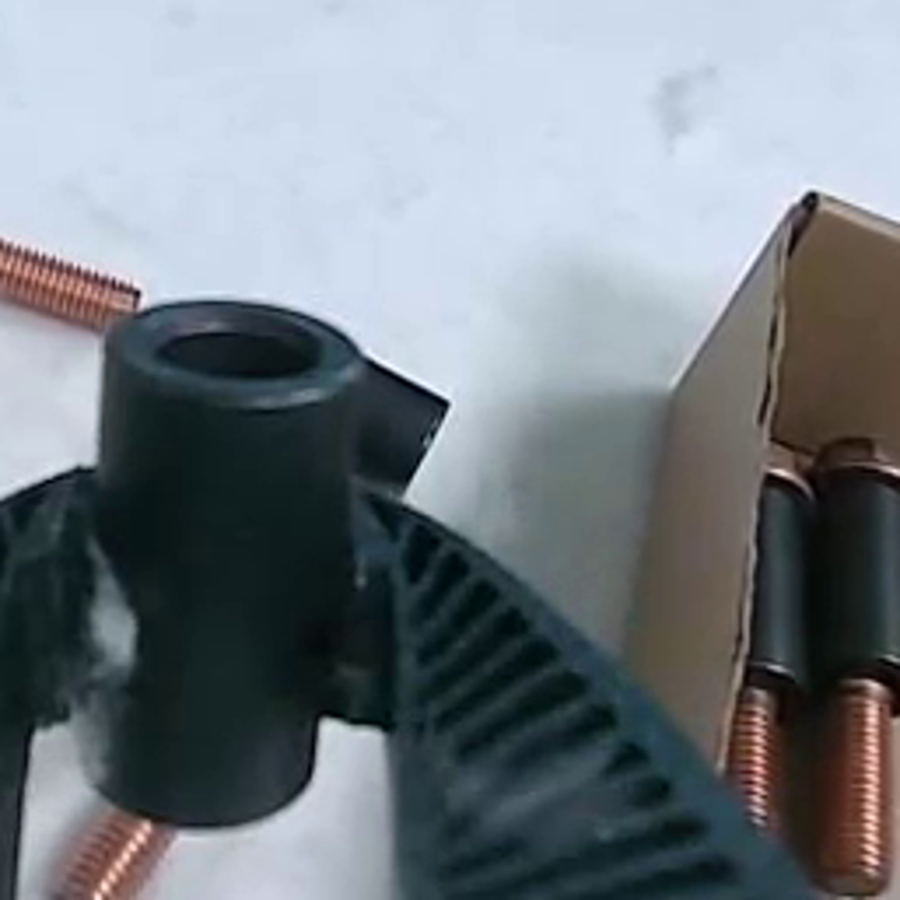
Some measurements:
Prompt: The short black metal sleeve, length end to end? Reply in plain English.
Response: Along its longest axis, the short black metal sleeve measures 1.7 inches.

Prompt: How broad is the short black metal sleeve? Reply in plain English.
Response: The width across the short black metal sleeve works out to 0.8 inches.

Prompt: The short black metal sleeve is how far from the camera? Reply in plain English.
Response: The range from the camera to the short black metal sleeve is 4.6 inches.

